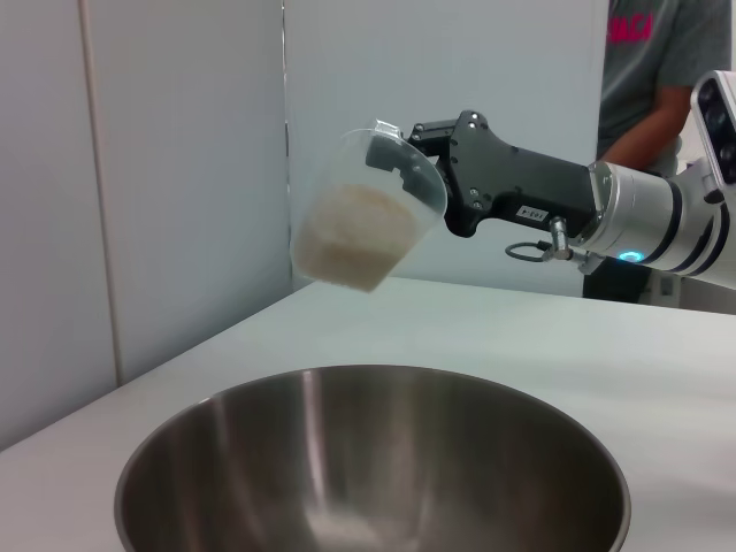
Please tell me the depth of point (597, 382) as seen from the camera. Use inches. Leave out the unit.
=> 24.0
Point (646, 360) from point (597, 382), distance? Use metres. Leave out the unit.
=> 0.077
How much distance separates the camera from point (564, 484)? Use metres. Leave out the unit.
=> 0.337
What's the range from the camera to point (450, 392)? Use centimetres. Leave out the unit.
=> 39.9
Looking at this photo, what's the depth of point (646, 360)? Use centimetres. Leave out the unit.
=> 65.6
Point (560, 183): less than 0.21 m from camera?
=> No
